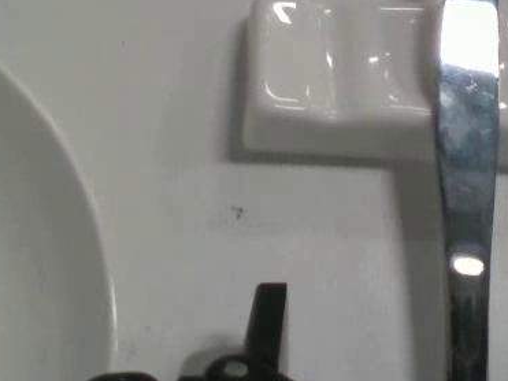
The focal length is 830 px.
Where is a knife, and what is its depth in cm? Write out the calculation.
Pixel: (466, 124)
Edge pixels: (437, 149), (496, 150)
Span in the image = sqrt((496 - 437)**2 + (150 - 149)**2) = 59 px
Actual span ~ 1.6 cm
Depth = focal length * actual span / span in the image = 830 * 1.6 / 59 = 22.5 cm
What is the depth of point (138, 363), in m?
0.216
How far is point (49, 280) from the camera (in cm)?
21.1
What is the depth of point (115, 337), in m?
0.197
